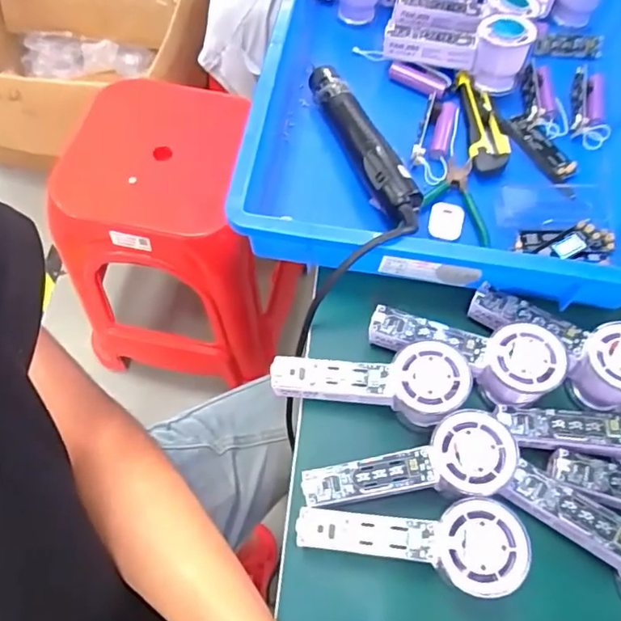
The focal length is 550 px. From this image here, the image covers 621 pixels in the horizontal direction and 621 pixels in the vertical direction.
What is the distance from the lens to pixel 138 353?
3.752 feet

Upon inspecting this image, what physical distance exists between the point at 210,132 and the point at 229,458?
21.71 inches

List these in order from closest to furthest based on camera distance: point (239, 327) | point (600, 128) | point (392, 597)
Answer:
point (392, 597) → point (600, 128) → point (239, 327)

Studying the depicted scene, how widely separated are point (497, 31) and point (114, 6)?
51.93 inches

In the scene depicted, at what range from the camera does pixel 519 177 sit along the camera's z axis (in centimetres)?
55.2

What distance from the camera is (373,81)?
2.084 ft

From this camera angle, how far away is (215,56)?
1243 millimetres

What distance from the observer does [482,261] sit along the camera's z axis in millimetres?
436

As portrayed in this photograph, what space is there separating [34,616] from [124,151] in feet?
2.48

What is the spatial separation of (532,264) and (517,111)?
0.26 meters

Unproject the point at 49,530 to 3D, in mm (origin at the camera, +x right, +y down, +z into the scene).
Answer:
(-132, 111, 281)

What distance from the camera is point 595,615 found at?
1.287 feet

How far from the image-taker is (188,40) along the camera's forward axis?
4.473 feet

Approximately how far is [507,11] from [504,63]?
0.06 meters

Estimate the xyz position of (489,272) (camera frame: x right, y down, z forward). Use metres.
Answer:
(0.148, -0.031, 0.458)

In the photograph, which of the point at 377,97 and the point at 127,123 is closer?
the point at 377,97

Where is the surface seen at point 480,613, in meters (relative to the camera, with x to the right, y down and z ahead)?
(0.124, 0.220, 0.403)

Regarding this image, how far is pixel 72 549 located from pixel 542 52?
690 millimetres

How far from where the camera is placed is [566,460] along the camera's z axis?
0.41m

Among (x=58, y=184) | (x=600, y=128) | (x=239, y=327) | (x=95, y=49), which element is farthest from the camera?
(x=95, y=49)

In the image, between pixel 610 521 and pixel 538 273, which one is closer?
pixel 610 521

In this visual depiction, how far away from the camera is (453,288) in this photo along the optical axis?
501mm

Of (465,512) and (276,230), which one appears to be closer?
(465,512)
